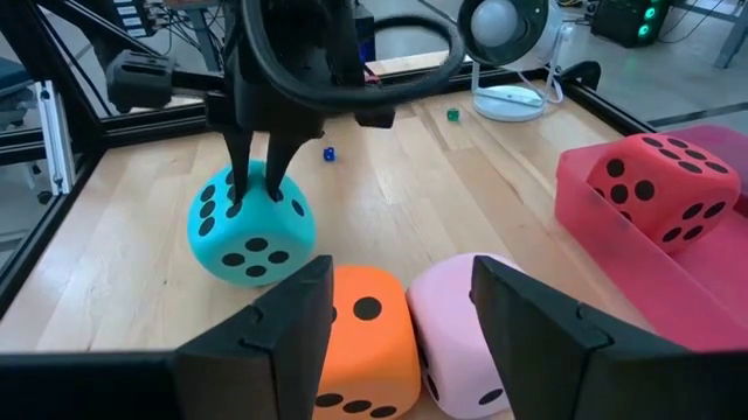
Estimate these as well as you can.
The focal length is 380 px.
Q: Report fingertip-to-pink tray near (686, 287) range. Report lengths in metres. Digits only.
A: 0.242
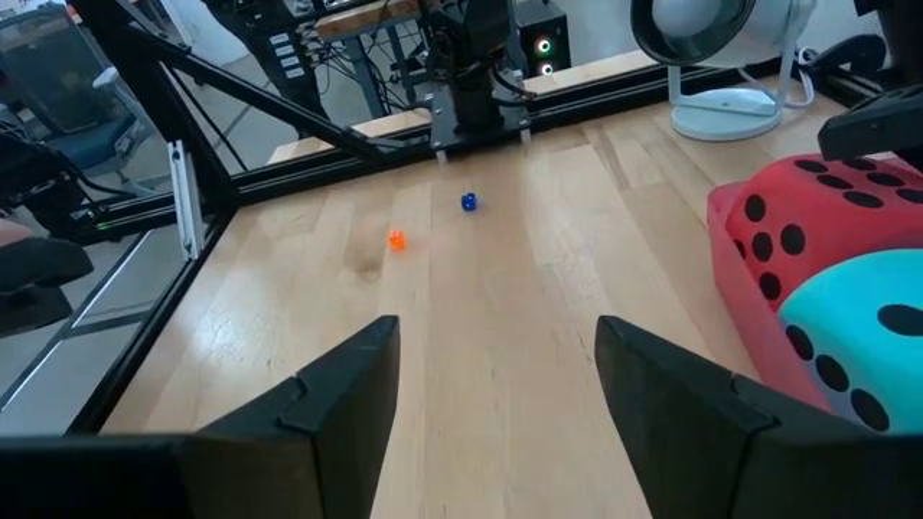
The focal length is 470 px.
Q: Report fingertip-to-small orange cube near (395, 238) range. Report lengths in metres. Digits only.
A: 0.366
